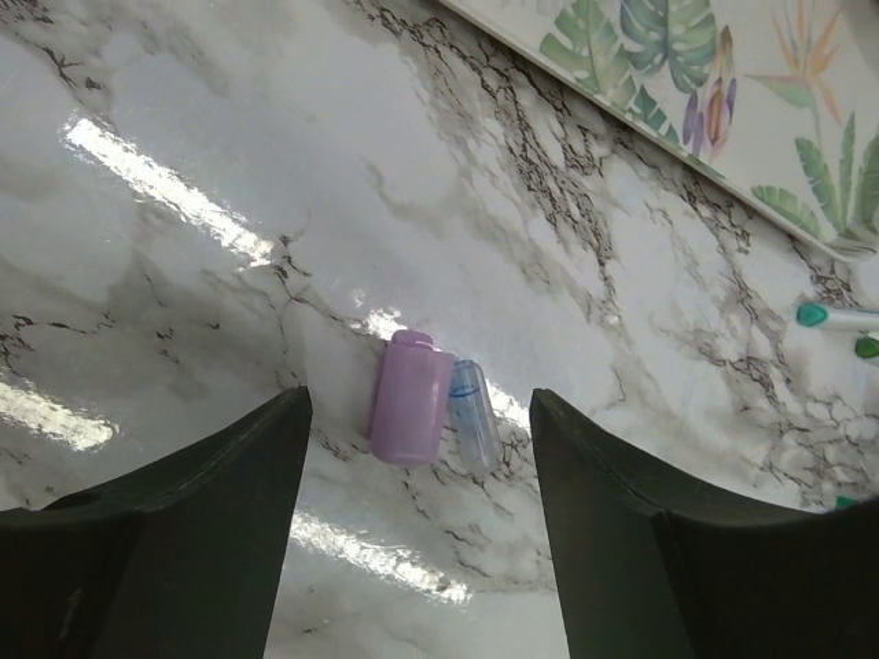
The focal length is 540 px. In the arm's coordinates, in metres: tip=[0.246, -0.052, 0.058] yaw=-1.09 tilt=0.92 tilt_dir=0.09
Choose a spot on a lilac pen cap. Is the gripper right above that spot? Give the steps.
Lilac pen cap: at (416, 371)
Where the gripper would land: (381, 388)
Offset right in the image ≈ 0.012 m
Offset up in the image ≈ 0.005 m
Image right, in the arm's axes = (cos(yaw), sin(yaw)) = (cos(-1.09), sin(-1.09)) = (0.462, -0.887)
Image up, in the arm's axes = (-sin(yaw), cos(yaw)) = (0.887, 0.462)
Move = offset right × image right + offset up × image up = 0.012 × (0.462, -0.887) + 0.005 × (0.887, 0.462) = (0.010, -0.008) m
Target = tip + move = (0.246, -0.052) + (0.010, -0.008) = (0.256, -0.060) m
Length of the move = √(0.010² + (-0.008)²) = 0.013 m
Lined up (within 0.02 m)? 0.013 < 0.02, so yes
